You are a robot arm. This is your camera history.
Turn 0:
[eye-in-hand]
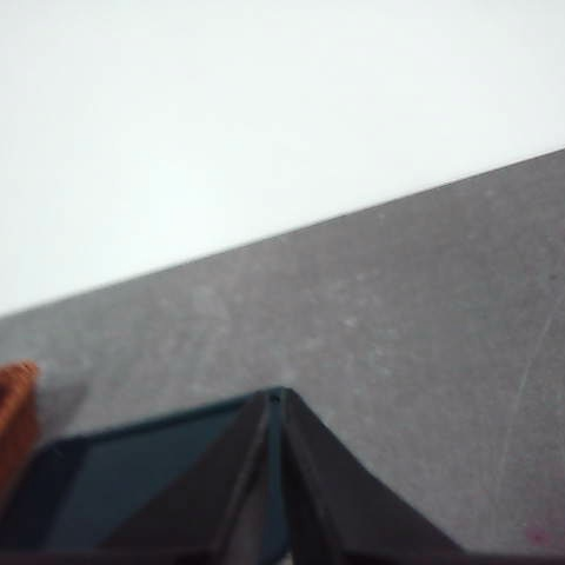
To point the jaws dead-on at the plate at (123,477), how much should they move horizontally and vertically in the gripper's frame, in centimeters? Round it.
left by 12 / down by 24
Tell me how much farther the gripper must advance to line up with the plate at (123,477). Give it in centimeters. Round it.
25
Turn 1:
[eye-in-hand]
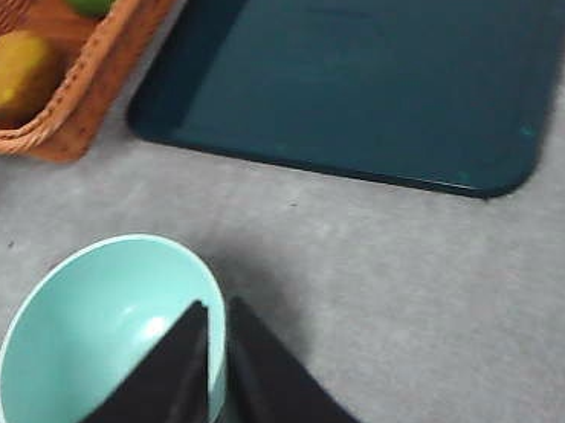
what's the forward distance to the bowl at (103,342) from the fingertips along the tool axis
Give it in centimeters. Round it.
21
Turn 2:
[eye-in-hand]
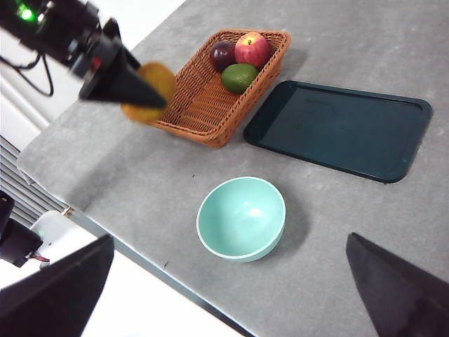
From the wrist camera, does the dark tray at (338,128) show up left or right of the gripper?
right
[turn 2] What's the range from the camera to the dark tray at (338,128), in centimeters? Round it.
51
